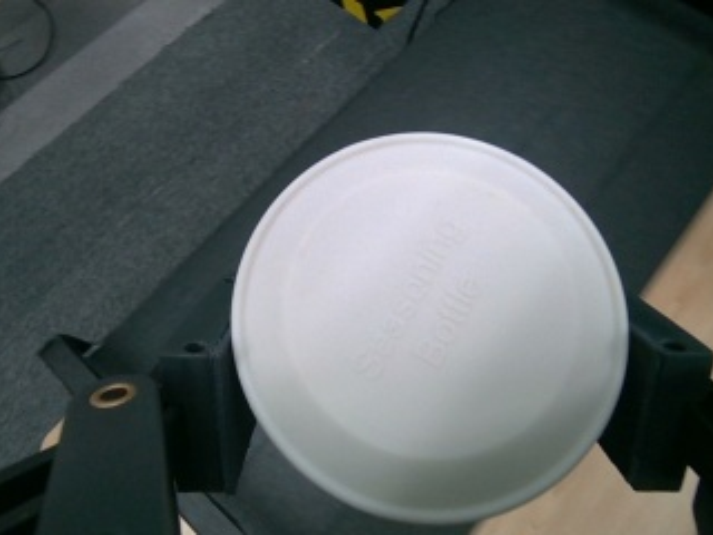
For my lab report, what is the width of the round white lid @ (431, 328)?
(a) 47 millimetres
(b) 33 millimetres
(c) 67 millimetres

c

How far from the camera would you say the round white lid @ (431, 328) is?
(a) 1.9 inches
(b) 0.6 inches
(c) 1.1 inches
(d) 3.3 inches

d

